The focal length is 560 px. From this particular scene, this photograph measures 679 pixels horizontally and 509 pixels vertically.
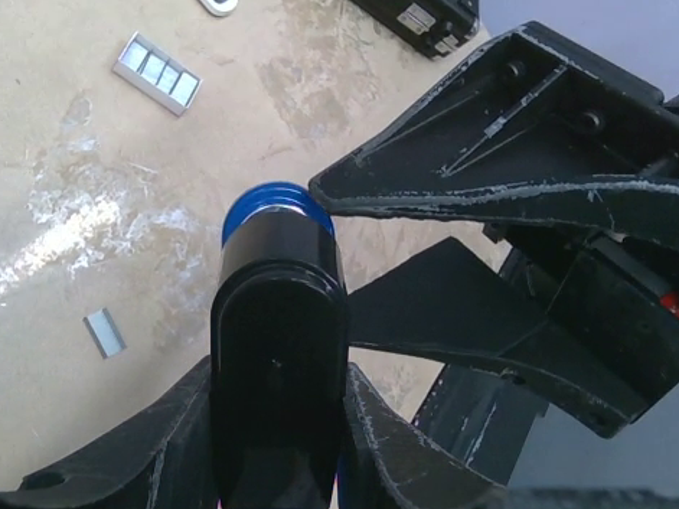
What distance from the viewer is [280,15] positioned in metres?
0.49

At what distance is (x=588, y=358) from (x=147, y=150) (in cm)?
29.2

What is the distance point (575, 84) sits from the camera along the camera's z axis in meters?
0.16

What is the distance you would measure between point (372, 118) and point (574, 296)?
35.4 cm

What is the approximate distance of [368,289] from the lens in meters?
0.23

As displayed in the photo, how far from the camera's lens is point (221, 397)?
0.365 ft

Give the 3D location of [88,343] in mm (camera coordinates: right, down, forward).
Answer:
(-143, 51, 310)

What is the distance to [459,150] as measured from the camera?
16.5 cm

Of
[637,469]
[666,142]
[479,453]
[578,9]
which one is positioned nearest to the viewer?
[666,142]

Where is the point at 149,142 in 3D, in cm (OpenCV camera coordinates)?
(-12.7, -7.5, 37.3)

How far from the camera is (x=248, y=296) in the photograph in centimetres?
10.2

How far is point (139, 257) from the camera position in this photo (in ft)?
1.13

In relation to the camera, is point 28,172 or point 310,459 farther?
point 28,172

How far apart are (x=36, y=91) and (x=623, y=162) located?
32.3cm

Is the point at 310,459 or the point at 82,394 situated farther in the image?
the point at 82,394

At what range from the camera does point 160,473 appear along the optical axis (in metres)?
0.07

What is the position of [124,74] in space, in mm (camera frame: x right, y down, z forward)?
(-143, -120, 371)

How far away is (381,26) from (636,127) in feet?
1.55

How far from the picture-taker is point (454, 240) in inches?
9.77

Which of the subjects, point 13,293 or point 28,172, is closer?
point 13,293

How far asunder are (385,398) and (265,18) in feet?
1.08

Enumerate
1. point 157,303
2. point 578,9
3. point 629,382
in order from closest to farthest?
point 629,382, point 157,303, point 578,9

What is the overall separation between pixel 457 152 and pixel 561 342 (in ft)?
0.32
